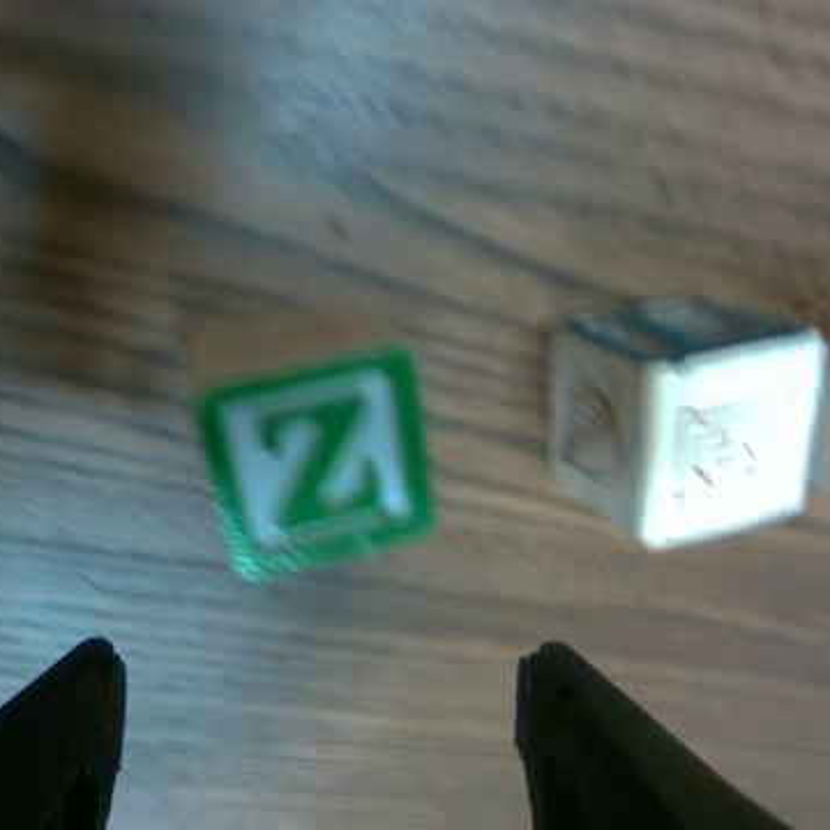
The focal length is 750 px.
To reach the block at [688, 376], the hand has to go right.
To point straight at the block at [688, 376], the robot's hand shifts in its camera picture up.
Projected onto the approach axis, the distance from the fingertips to the block at [688, 376] comes to 1 inch.
